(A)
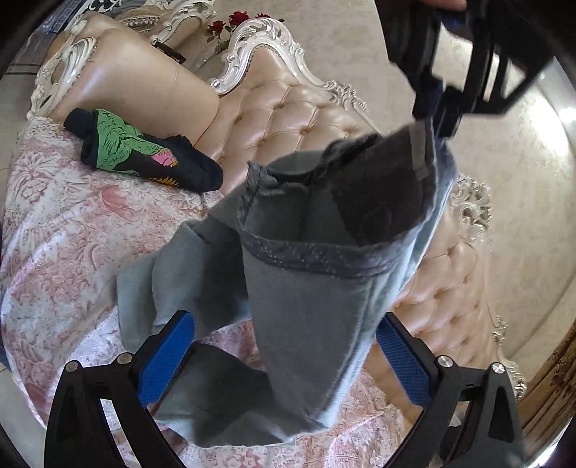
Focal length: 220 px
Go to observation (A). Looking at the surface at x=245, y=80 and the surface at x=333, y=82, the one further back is the surface at x=333, y=82.
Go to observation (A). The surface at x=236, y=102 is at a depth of 65.3 centimetres.
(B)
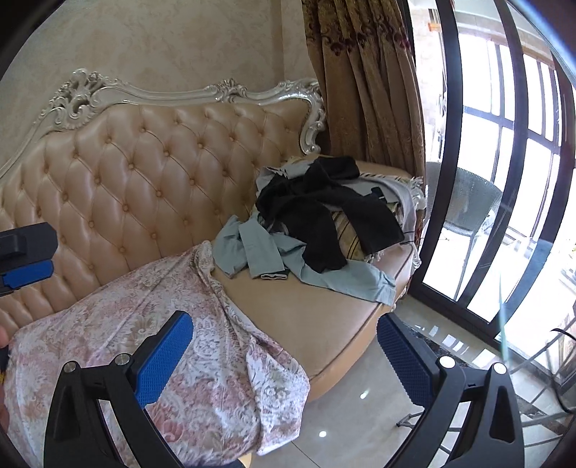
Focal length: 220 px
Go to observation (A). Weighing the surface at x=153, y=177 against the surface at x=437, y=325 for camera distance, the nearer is the surface at x=153, y=177.
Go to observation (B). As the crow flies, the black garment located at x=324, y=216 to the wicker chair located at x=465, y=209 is 74.4 centimetres.
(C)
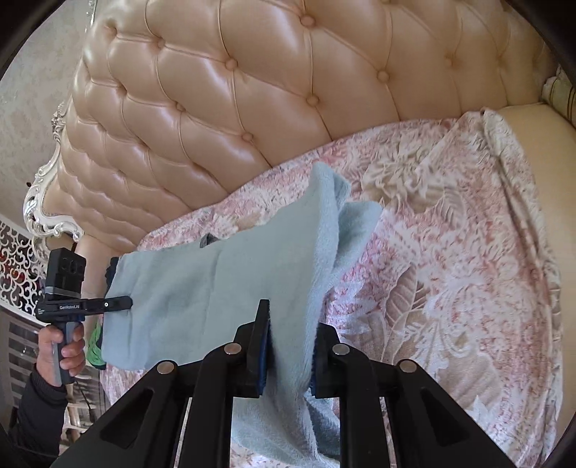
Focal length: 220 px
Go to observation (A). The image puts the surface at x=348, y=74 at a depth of 76.4 centimetres.
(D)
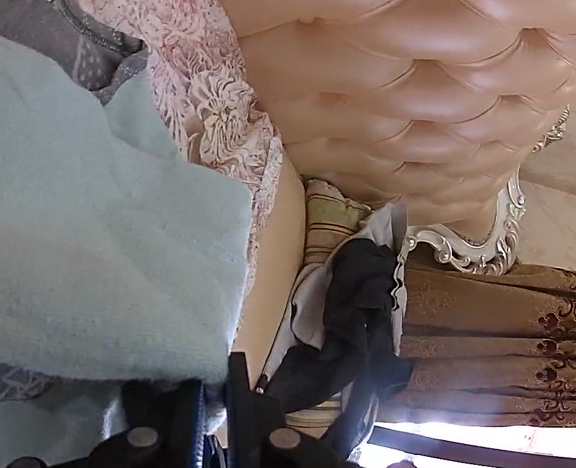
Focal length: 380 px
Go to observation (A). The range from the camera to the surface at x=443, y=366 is 5.6 centimetres.
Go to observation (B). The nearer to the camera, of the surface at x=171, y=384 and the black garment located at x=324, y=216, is the surface at x=171, y=384.
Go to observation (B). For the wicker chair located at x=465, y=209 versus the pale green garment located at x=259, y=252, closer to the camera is the pale green garment.
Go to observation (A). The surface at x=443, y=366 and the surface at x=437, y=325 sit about 74.7 centimetres from each other.
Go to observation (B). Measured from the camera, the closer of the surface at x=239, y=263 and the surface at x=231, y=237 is the surface at x=239, y=263.
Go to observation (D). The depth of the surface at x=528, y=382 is 95.5 centimetres.
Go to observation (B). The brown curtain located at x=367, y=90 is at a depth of 68.4 centimetres.
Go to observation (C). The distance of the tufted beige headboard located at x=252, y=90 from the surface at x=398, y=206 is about 28.4 centimetres.
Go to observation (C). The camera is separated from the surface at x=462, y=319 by 13.3 centimetres.
